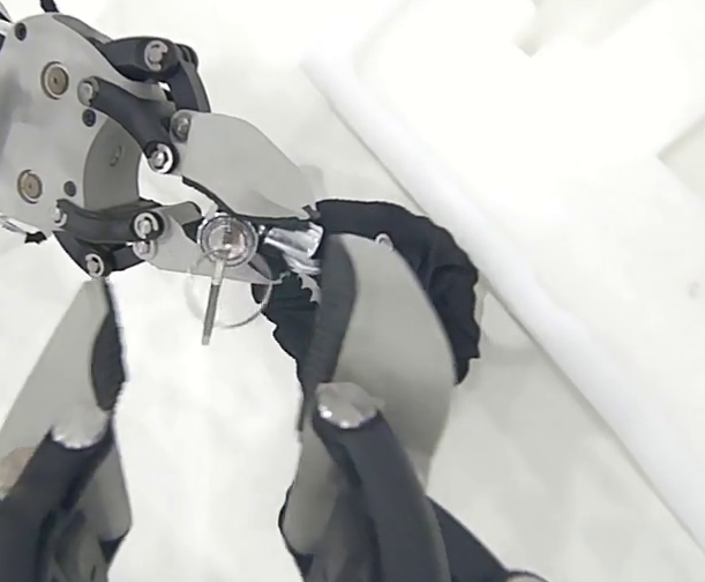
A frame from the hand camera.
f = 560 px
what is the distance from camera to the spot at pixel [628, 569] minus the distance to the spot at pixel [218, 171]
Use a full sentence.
The additional distance from the camera to the spot at pixel [628, 569], beyond the spot at pixel [218, 171], is 97 millimeters.

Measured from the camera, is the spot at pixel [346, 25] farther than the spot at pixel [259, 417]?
No.

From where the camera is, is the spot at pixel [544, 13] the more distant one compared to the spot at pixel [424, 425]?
Yes.

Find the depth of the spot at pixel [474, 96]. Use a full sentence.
The z-distance from the camera to the spot at pixel [474, 96] is 253 millimeters.

